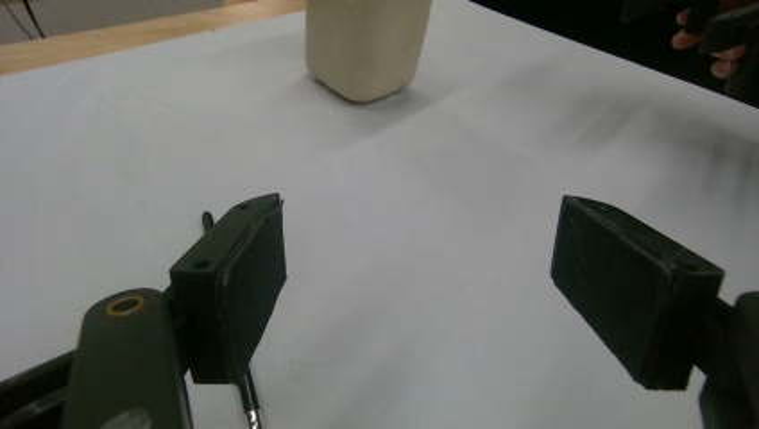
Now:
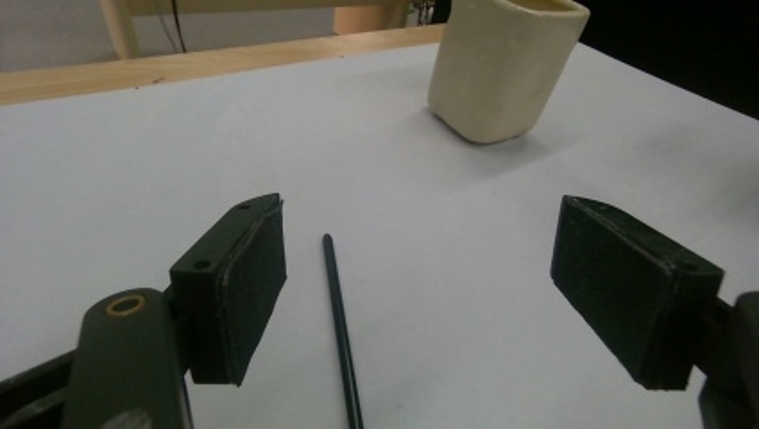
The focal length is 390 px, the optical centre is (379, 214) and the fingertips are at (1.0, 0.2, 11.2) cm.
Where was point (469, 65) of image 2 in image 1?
[336, 24]
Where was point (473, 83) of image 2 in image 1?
[343, 42]
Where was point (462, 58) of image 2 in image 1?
[329, 18]
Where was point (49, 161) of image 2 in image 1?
out of view
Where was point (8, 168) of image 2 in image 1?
out of view
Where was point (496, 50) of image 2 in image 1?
[357, 6]
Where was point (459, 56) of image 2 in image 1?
[325, 17]
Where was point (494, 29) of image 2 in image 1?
out of view
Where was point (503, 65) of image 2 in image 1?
[367, 20]
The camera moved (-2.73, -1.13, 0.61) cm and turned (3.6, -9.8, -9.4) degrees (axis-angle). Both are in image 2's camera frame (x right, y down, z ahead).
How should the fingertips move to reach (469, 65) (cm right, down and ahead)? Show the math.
Same point in image 1: (336, 24)
Lens distortion: small
With the camera's turn undone = (336, 24) rotated by (-3.6, 9.8, 9.4) degrees = (432, 54)
Disparity in x = 432 - 469 = -37 px
Pixels from centre = 432 - 379 = 53 px
Depth = (focal length * move right - pixels from centre * move ahead) / disparity = (390 * (-2.73) - 53 * 0.61) / (-37) = (-1064.7 - 32.33) / (-37) = -1097.03 / (-37) = 29.6 cm
Right of the camera: about 6.9 cm
Down from the camera: about -11.4 cm
From the fingertips = (right, down, depth) - fingertips = (6.9, -11.4, 29.6) - (1.0, 0.2, 11.2) = (5.9, -11.6, 18.4) cm
Is that point where the fingertips would close? no
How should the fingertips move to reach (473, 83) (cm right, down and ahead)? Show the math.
Same point in image 1: (343, 42)
Lens distortion: small
With the camera's turn undone = (343, 42) rotated by (-3.6, 9.8, 9.4) degrees = (436, 72)
Disparity in x = 436 - 473 = -37 px
Pixels from centre = 436 - 379 = 57 px
Depth = (focal length * move right - pixels from centre * move ahead) / disparity = (390 * (-2.73) - 57 * 0.61) / (-37) = (-1064.7 - 34.77) / (-37) = -1099.47 / (-37) = 29.7 cm
Right of the camera = (x - centre x) * depth / focal length = (473 - 379) * 29.7 / 390 = 7.2 cm
Down from the camera = (y - centre y) * depth / focal length = (83 - 214) * 29.7 / 390 = -10.0 cm
From the fingertips = (right, down, depth) - fingertips = (7.2, -10.0, 29.7) - (1.0, 0.2, 11.2) = (6.2, -10.2, 18.5) cm
Is that point where the fingertips would close? no
